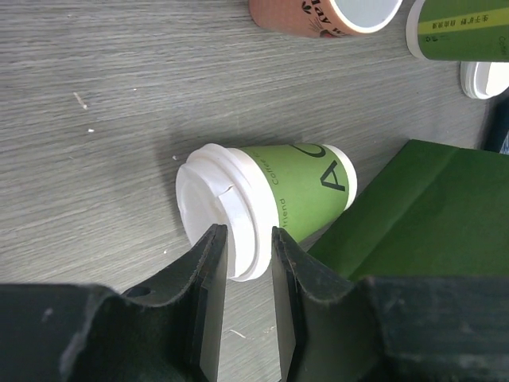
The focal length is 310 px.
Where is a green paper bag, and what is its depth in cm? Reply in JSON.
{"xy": [432, 215], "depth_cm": 27.9}
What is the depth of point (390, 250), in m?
0.28
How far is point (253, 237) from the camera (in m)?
0.17
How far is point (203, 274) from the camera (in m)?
0.09
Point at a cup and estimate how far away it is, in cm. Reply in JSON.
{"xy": [294, 187], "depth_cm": 19.1}
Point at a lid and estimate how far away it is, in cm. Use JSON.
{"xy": [485, 79], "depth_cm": 37.0}
